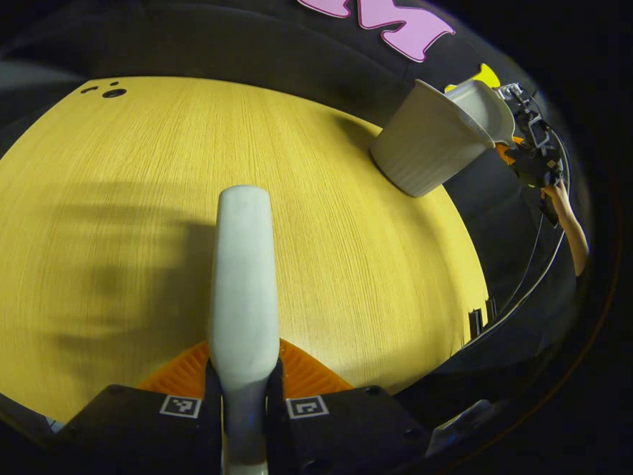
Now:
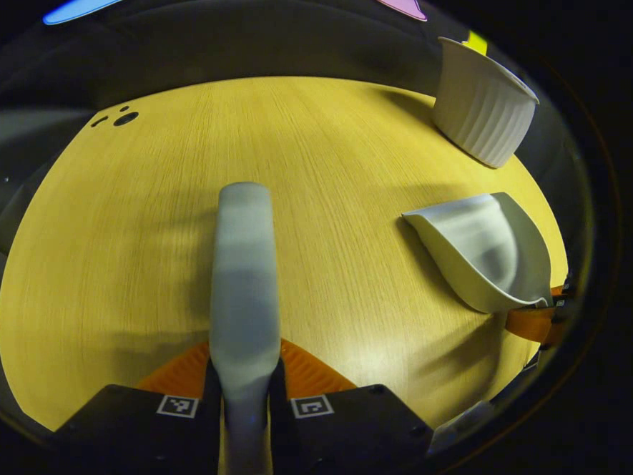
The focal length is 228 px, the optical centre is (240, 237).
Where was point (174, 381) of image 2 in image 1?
on the gripper
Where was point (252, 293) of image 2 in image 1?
moved
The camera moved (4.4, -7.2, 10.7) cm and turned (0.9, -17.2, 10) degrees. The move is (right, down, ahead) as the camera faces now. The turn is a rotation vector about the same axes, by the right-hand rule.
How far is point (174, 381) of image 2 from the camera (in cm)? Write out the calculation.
Same point in image 1: it moves with the camera, so can't triangulate
Depth ~ 8.4 cm
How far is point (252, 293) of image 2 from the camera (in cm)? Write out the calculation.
Same point in image 1: it moved, so can't triangulate
Depth ~ 11.4 cm
